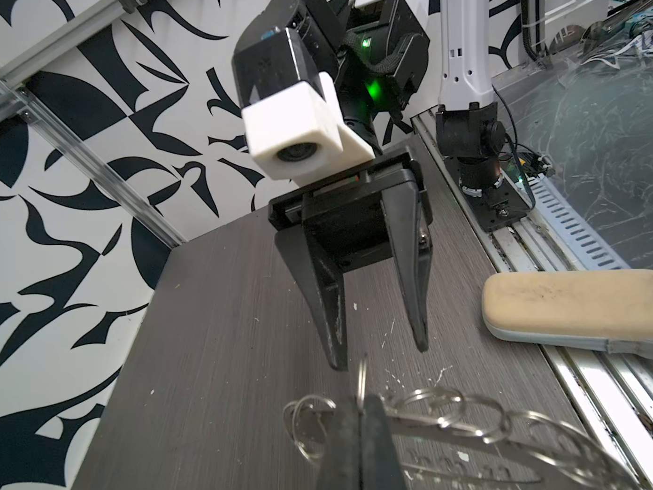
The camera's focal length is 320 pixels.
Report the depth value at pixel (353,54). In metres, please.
0.242 m.
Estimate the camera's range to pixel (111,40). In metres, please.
0.647 m.
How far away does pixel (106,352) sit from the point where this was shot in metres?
0.696 m.
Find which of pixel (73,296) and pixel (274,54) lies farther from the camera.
Pixel (73,296).
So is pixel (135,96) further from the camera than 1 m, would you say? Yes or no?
No.
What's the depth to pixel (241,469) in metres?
0.418 m.
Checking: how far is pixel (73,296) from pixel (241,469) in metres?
0.500 m.
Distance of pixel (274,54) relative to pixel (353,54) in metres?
0.140 m.
